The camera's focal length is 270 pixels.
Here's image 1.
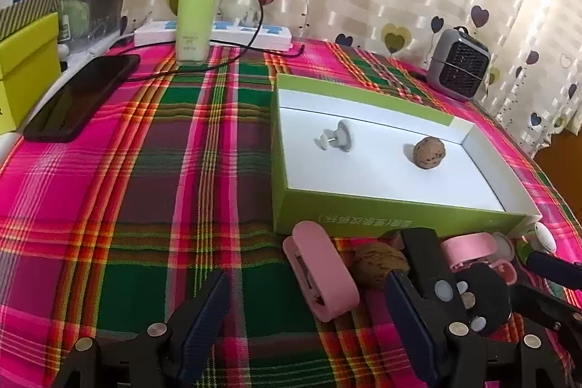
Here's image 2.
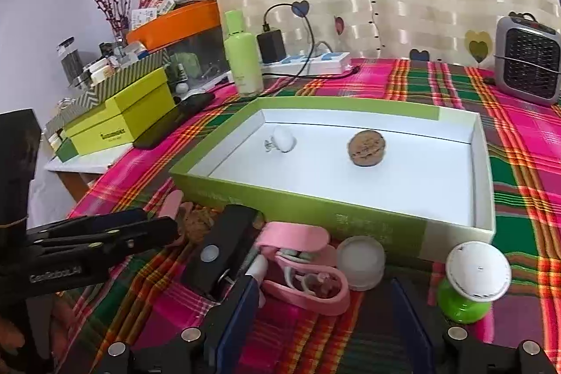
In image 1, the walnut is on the right.
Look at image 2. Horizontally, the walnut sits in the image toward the right.
